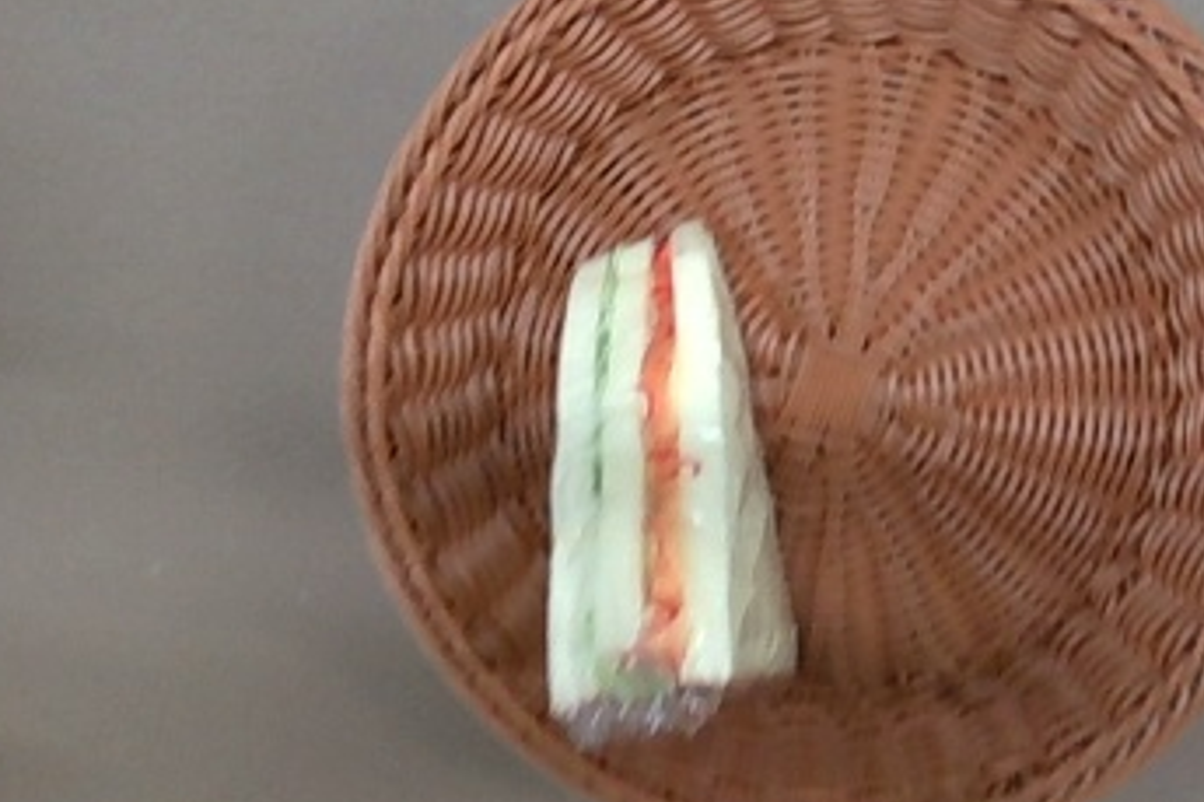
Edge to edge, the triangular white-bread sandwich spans six centimetres.
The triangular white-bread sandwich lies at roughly thirty-five centimetres from the camera.
